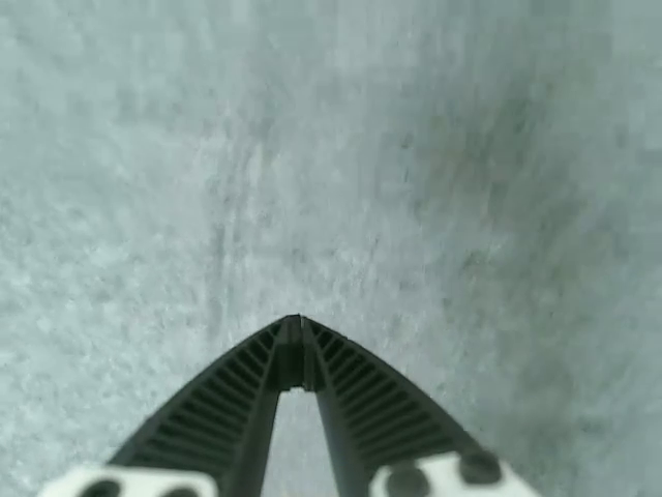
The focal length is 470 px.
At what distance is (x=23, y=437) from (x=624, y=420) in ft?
1.11

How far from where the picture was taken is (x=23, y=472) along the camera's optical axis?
0.27 metres

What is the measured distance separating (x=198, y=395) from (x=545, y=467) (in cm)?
24.0

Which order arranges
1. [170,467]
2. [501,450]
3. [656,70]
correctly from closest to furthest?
[170,467], [656,70], [501,450]

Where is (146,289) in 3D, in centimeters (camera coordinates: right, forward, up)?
(-10.0, 25.6, -2.2)

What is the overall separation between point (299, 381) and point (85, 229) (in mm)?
186

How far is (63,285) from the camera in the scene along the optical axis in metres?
0.26

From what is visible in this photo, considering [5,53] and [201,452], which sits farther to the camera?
[5,53]

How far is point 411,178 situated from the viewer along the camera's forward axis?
24.5 centimetres

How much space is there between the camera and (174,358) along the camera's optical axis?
0.26 metres

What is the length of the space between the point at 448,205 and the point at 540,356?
0.10m

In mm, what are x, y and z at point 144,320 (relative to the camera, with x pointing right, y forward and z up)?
(-102, 258, -39)

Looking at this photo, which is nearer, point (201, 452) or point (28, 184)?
point (201, 452)

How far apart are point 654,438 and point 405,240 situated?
0.18m

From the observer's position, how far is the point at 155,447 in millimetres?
83

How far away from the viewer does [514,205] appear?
0.25 metres

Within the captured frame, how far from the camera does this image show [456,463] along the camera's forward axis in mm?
75

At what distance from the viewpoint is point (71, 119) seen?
0.24 meters

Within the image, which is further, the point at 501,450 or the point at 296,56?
the point at 501,450

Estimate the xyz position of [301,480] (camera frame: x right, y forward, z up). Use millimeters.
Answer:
(-15, 265, -131)

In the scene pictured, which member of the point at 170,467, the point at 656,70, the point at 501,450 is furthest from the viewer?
the point at 501,450

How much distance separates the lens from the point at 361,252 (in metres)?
0.25
